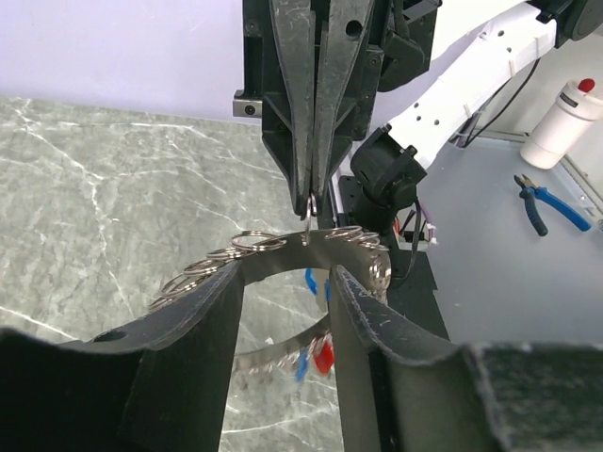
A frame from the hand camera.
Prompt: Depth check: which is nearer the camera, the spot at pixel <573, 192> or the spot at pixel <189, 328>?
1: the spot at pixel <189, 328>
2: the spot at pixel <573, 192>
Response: 1: the spot at pixel <189, 328>

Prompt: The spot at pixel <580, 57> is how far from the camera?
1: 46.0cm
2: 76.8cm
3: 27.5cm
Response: 2: 76.8cm

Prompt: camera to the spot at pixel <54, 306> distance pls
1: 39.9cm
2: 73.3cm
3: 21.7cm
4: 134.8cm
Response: 1: 39.9cm

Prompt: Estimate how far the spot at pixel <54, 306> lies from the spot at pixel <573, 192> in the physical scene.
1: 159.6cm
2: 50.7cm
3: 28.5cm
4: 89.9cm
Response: 4: 89.9cm

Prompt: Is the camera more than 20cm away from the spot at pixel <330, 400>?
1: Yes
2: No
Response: 1: Yes

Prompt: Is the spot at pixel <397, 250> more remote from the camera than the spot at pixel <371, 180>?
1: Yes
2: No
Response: 1: Yes

